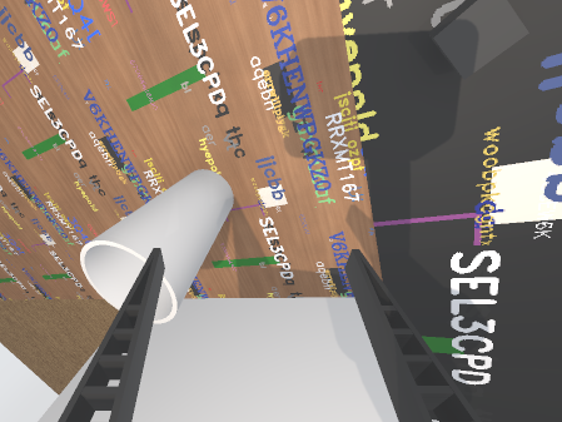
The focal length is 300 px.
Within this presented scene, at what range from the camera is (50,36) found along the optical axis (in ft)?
0.69

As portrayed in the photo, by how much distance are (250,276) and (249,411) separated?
0.40 metres

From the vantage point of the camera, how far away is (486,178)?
0.20m

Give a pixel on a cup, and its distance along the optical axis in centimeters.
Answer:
(168, 228), 16.6 centimeters

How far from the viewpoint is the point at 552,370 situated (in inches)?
10.35

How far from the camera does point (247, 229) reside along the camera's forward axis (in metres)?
0.26

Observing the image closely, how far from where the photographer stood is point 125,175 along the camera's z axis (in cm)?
26.3

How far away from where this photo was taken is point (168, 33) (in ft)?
0.64

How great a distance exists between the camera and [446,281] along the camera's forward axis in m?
0.24

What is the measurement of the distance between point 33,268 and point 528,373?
59.5 centimetres

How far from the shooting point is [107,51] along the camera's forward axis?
20.9 cm

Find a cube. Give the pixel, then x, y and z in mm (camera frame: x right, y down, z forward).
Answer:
[478,30], at (78, -73, 148)

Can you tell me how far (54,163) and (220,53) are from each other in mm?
214

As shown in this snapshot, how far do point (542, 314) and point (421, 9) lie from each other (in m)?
0.22

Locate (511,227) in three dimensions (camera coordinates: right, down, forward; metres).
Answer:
(0.137, 0.012, 0.212)

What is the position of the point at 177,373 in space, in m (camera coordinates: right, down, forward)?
(-0.251, 0.387, 0.651)
